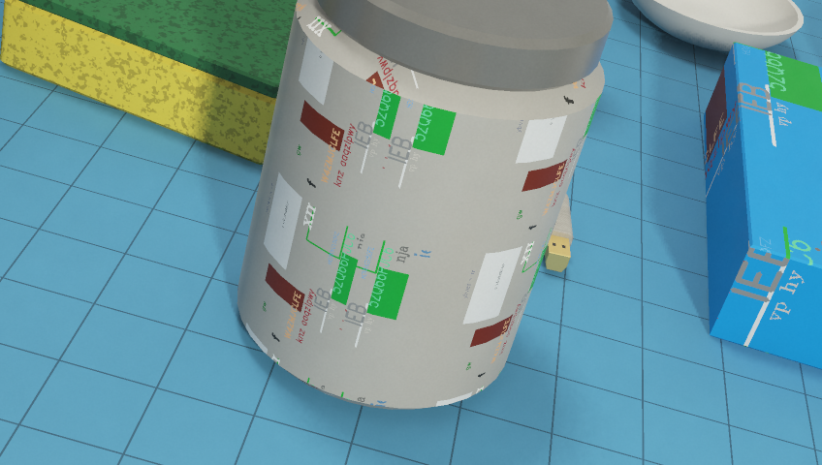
1. camera to the spot at pixel column 491, row 243 distance pls
Tell me briefly.
Estimated at 35.5 cm.
2. What is the distance between the spot at pixel column 491, row 243 and the spot at pixel column 338, row 243, measured point to point? Tell me briefly.
About 4.1 cm.
3. Camera distance of the spot at pixel column 158, row 330? Tell me briefly.
Approximately 39.3 cm.
4. Ranking the spot at pixel column 617, row 140 and the spot at pixel column 390, row 34 by distance from the camera, which comes out farther? Answer in a sentence.
The spot at pixel column 617, row 140 is the more distant one.
